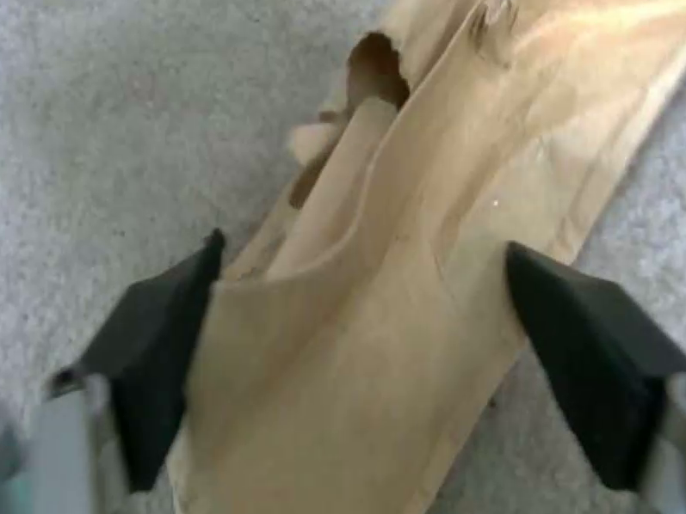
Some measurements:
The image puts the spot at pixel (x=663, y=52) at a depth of 15.2 cm.
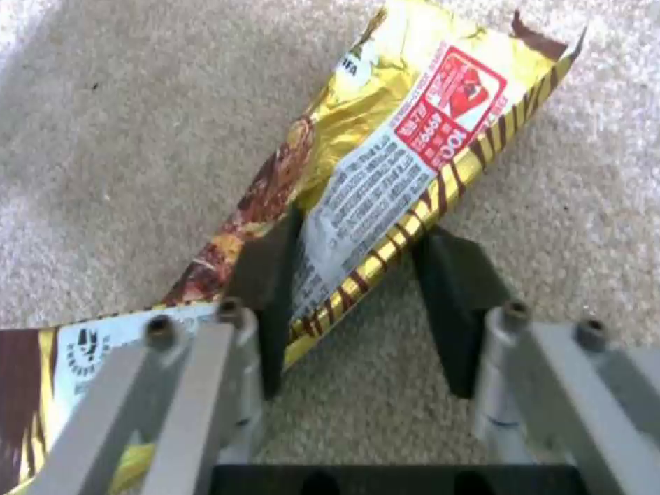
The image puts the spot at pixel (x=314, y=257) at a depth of 13.6 cm.
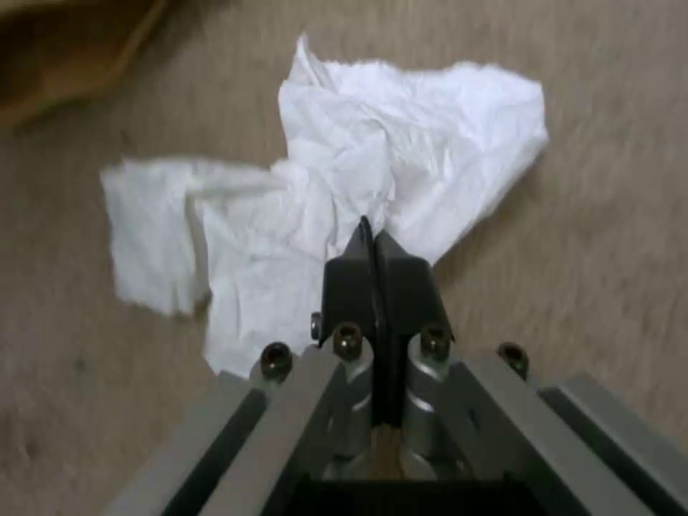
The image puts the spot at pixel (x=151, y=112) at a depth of 17.8 cm.
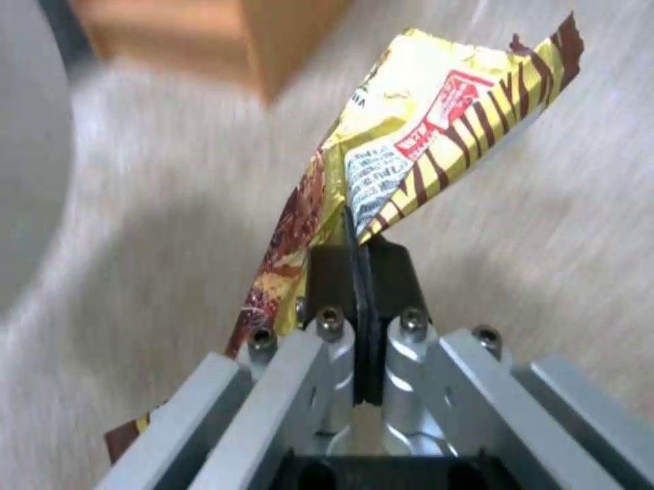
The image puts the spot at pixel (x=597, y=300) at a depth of 16.6 cm.
